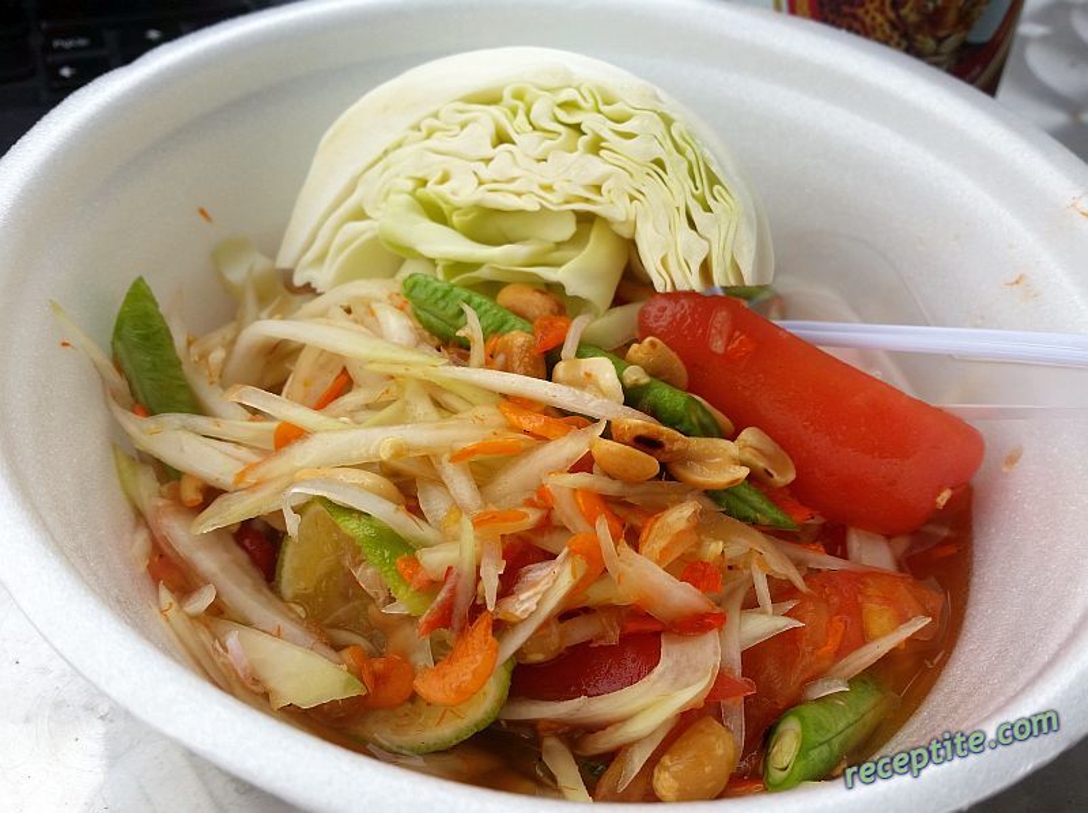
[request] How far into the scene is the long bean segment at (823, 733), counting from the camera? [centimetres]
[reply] The long bean segment at (823, 733) lies at roughly 23.4 cm from the camera.
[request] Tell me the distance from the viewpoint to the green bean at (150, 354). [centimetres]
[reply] From the lens, the green bean at (150, 354) is about 26.6 cm away.
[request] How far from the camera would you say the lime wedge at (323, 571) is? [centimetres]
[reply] The lime wedge at (323, 571) sits 24.8 cm from the camera.
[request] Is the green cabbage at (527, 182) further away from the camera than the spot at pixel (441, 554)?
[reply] yes
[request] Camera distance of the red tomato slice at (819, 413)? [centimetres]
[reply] Along the camera's viewing axis, the red tomato slice at (819, 413) is 26.2 cm out.
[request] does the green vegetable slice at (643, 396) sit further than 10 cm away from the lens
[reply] yes
